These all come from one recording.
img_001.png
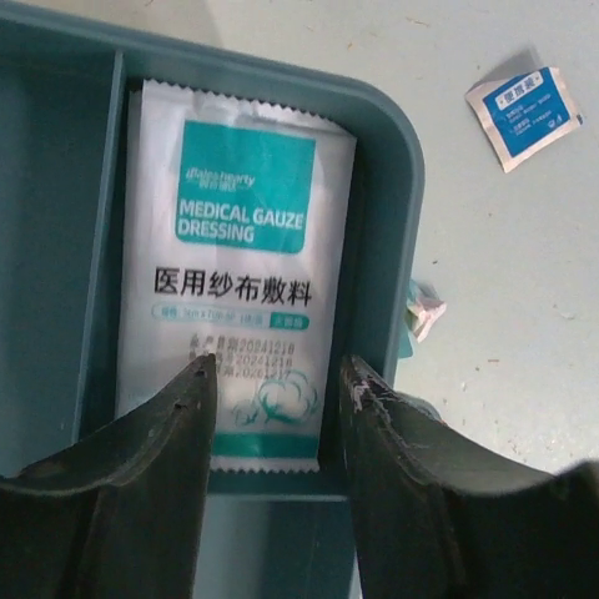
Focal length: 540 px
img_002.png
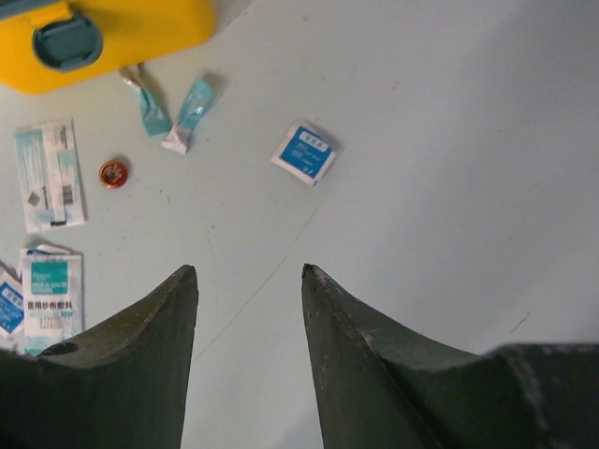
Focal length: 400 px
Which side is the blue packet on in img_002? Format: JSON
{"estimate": "left"}
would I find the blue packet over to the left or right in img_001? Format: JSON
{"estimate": "right"}
